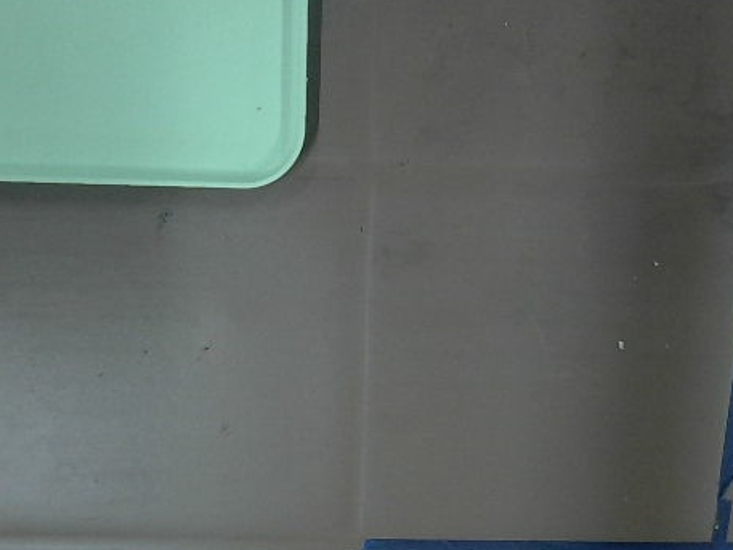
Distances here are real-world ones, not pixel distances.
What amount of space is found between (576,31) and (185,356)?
29.3cm

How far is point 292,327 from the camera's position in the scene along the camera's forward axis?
1.457 ft

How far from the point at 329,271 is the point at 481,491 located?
0.170 metres

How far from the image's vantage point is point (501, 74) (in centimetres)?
43.2

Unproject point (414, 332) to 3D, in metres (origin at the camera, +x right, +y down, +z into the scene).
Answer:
(0.029, 0.035, 0.449)

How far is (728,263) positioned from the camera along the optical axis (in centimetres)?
45.5

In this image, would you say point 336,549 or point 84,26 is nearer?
point 84,26

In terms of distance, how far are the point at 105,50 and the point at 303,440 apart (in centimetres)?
25.4

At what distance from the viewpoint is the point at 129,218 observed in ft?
1.407

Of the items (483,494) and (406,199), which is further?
(483,494)

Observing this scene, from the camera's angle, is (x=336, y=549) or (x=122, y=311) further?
(x=336, y=549)

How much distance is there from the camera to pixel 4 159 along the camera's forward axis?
16.49 inches

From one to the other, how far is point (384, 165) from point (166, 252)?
13.7cm

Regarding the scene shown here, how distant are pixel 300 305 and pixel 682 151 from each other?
0.239m

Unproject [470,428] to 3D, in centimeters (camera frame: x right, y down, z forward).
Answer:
(6.4, 9.5, 46.0)

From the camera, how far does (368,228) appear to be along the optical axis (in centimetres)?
43.9

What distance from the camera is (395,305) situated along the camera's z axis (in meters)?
0.446

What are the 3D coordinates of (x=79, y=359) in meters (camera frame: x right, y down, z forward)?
(-0.172, 0.051, 0.439)

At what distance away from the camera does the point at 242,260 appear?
43.7cm

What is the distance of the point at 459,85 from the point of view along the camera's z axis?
431mm

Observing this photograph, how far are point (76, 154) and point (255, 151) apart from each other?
102 millimetres
